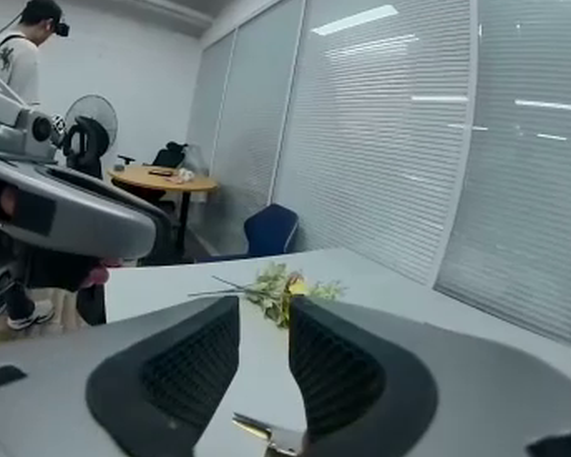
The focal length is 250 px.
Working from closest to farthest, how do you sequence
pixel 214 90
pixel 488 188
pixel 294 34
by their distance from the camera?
pixel 488 188 < pixel 294 34 < pixel 214 90

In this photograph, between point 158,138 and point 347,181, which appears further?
point 158,138

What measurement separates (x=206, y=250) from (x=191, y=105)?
6.956ft

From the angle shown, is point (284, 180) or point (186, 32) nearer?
point (284, 180)

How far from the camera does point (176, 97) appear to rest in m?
3.050

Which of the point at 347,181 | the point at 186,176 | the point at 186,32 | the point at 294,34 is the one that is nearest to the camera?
the point at 347,181

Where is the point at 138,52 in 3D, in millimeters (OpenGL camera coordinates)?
(-2033, 2364, -2553)

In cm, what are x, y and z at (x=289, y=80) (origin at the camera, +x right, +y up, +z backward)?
(4.1, 98.2, -148.6)

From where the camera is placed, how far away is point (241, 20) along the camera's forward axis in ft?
6.459

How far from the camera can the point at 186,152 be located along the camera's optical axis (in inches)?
128.77

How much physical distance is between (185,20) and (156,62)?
2.354ft

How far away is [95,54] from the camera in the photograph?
2252mm

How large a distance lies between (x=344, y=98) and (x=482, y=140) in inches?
27.80

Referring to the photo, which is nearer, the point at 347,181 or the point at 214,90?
the point at 347,181

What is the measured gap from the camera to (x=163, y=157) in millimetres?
3143

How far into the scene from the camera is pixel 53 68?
202.2 cm

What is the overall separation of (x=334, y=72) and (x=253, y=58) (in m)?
1.046

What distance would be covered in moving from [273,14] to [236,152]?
1.250 m

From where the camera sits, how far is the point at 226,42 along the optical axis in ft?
7.447

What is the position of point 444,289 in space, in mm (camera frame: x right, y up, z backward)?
(596, -249, -889)

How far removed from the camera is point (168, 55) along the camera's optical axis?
9.120 ft

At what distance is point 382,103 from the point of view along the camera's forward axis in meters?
1.020

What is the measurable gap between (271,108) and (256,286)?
143.8 cm
